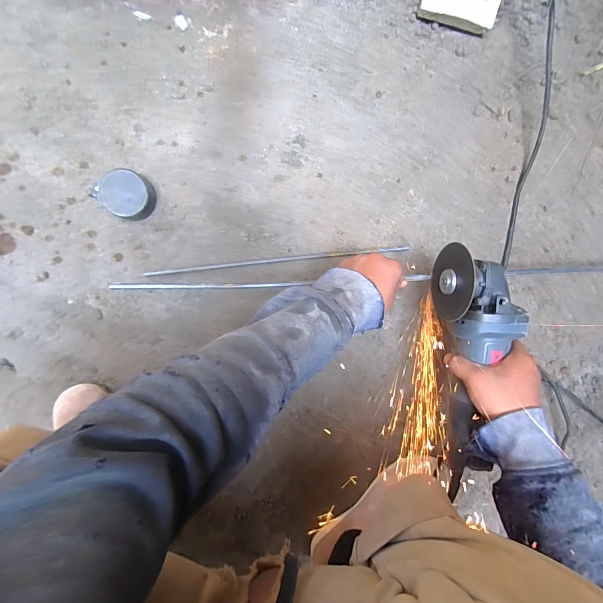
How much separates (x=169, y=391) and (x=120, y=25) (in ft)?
1.62

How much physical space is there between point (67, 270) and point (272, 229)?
0.31 metres

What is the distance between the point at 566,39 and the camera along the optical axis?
1.498ft

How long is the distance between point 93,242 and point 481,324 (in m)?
0.53

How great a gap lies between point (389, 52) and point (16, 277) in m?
0.63

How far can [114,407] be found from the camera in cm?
20.5

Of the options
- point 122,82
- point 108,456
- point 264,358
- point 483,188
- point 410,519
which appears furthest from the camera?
point 483,188

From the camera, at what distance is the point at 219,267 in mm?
458

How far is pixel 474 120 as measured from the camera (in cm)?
46.0

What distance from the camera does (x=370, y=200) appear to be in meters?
0.46

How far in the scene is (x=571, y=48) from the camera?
1.505 ft

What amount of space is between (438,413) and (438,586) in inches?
9.14

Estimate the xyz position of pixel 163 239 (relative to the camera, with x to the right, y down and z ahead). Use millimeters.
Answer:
(-205, -93, 454)

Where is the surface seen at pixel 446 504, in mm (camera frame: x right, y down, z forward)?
(161, 226, 339)

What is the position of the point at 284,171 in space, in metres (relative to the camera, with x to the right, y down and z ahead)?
(-0.025, -0.190, 0.447)

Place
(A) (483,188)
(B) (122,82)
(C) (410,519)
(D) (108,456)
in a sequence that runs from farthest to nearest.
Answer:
1. (A) (483,188)
2. (B) (122,82)
3. (C) (410,519)
4. (D) (108,456)

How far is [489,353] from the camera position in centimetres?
35.7

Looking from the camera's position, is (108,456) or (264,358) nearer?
(108,456)

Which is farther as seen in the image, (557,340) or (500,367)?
(557,340)

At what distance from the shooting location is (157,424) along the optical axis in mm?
197

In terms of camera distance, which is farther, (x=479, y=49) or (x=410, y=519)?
(x=479, y=49)

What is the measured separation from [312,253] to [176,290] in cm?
21.4

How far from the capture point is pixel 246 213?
0.45m
